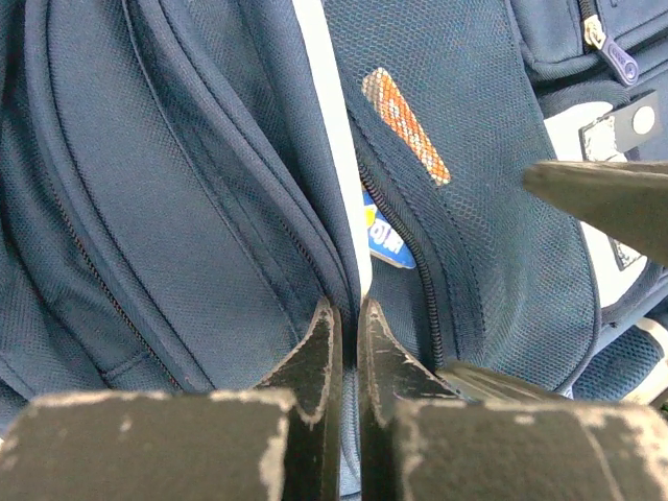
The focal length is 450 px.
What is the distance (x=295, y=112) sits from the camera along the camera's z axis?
128 mm

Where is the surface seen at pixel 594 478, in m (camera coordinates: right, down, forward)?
(0.017, 0.015, 0.029)

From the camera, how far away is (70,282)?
0.463 ft

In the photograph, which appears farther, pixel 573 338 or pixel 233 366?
pixel 573 338

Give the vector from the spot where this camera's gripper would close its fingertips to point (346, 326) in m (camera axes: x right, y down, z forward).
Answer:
(-0.003, 0.000, -0.033)

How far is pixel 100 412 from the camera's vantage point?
0.034 meters

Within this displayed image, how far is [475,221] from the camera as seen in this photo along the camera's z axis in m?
0.186

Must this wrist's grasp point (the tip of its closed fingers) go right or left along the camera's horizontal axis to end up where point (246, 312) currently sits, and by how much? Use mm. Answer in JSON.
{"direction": "left", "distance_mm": 34}

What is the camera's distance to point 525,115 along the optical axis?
0.197 metres

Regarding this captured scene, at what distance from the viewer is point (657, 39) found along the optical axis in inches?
9.21

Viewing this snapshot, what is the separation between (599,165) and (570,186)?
0.035 ft

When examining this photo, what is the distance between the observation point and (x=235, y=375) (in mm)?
150

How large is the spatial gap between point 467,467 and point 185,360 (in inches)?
5.13

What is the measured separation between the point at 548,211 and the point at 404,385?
16.0 cm

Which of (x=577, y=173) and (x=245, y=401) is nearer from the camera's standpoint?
(x=245, y=401)

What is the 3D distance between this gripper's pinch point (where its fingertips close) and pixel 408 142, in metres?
0.069

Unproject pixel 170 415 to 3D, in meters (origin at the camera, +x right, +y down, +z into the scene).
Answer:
(-0.012, 0.012, 0.033)

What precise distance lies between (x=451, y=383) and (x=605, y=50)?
0.188 metres

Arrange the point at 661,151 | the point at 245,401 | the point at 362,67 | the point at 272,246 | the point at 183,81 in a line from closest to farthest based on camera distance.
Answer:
1. the point at 245,401
2. the point at 183,81
3. the point at 272,246
4. the point at 362,67
5. the point at 661,151

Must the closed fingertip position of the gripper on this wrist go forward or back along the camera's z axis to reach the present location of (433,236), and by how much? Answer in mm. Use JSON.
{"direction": "forward", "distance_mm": 24}

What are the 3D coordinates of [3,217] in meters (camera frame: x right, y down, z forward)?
(-0.094, -0.009, 0.133)

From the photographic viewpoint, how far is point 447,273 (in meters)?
0.178

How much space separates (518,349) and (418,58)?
13.7 centimetres

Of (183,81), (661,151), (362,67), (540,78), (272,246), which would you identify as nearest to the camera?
(183,81)

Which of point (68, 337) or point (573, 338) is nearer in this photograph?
point (68, 337)

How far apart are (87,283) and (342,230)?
8.1 cm

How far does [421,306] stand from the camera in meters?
0.182
